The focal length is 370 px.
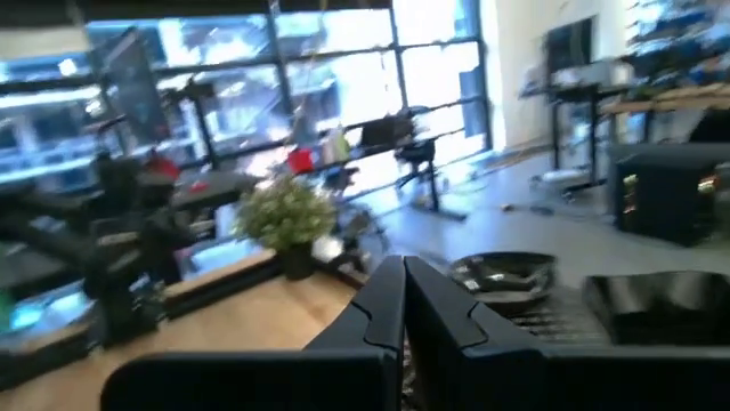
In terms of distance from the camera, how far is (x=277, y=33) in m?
3.747

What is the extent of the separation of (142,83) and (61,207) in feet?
2.328

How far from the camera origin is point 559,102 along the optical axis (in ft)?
10.348

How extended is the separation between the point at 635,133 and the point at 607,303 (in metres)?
3.080

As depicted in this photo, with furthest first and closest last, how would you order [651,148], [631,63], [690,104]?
[631,63]
[651,148]
[690,104]

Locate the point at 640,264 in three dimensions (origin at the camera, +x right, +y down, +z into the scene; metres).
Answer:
(1.579, 0.339, 2.157)

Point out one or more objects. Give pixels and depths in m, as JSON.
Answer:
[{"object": "round dish", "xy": [502, 274], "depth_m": 0.318}, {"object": "square dish", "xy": [656, 299], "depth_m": 0.256}]

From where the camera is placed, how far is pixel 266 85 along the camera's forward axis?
3760 millimetres

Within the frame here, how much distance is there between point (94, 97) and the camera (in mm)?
3144

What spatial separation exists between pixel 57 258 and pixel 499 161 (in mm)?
4711

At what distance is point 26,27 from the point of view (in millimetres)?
2907

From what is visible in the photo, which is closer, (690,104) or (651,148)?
(690,104)

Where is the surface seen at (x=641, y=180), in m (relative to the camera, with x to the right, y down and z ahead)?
(1.723, -0.165, 2.344)

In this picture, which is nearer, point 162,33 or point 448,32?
point 162,33

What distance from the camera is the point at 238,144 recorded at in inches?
146.51

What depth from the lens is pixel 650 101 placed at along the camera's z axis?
7.786ft

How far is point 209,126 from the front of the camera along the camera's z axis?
5.148 ft

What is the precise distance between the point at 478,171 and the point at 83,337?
432.4 centimetres
